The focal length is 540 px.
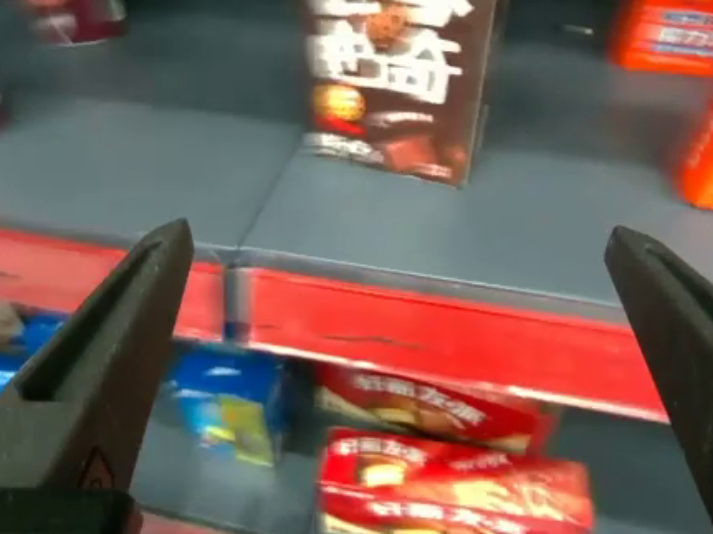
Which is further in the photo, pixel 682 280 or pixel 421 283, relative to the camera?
pixel 421 283

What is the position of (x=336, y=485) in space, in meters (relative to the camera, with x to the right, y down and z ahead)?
(-0.017, 0.195, 0.487)

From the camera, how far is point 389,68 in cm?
25.6

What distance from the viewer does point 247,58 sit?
39.4cm

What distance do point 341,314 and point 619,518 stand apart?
45.6cm

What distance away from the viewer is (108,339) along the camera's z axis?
3.49 inches

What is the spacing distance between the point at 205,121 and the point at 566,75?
25.0cm

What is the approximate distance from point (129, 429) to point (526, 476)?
46.4 centimetres

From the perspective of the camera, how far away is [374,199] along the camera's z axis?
28.2 centimetres

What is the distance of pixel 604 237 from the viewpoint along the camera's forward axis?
0.846ft

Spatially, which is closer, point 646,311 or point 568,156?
point 646,311

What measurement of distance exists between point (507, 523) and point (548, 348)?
11.94 inches

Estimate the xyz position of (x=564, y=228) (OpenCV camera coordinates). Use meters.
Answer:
(0.102, -0.019, 0.263)

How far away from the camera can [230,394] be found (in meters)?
0.557

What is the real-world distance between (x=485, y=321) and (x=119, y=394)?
172mm

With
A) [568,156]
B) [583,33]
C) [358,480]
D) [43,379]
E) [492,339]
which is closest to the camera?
[43,379]

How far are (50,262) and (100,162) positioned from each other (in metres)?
0.072

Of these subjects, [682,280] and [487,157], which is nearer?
[682,280]

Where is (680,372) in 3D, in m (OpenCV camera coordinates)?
(0.058, 0.019, 0.096)

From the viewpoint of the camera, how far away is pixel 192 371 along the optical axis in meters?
0.580

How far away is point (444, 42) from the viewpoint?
238 millimetres

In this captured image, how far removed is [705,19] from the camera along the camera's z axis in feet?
1.150

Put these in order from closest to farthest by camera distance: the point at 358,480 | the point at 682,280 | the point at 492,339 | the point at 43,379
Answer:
the point at 43,379, the point at 682,280, the point at 492,339, the point at 358,480
